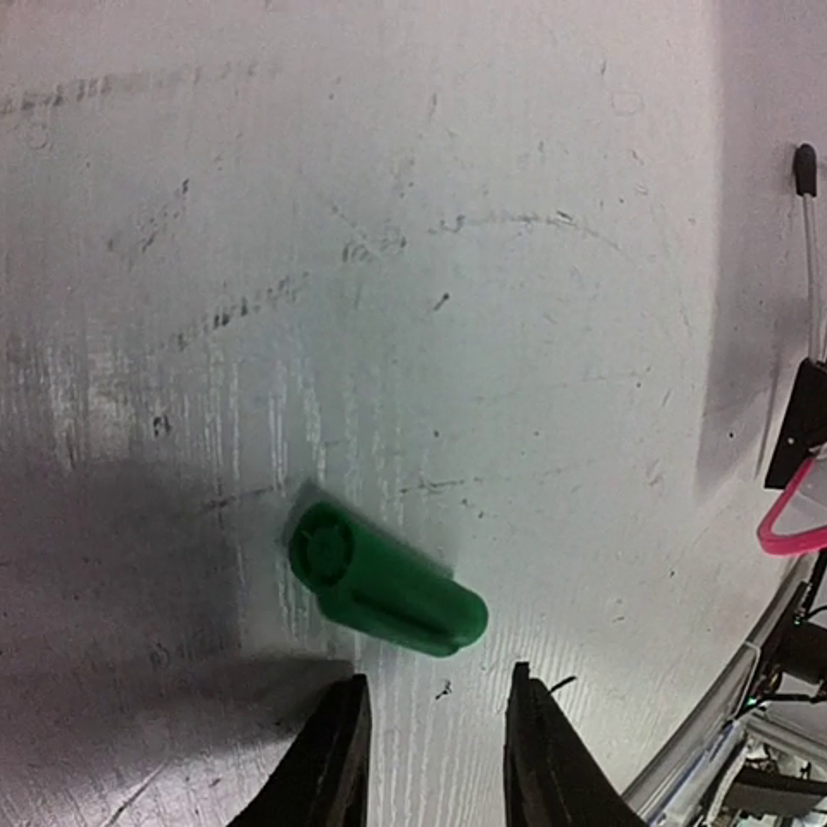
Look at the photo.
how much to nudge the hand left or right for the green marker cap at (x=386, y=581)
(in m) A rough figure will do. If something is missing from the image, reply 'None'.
0.01 left
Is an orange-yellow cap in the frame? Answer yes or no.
no
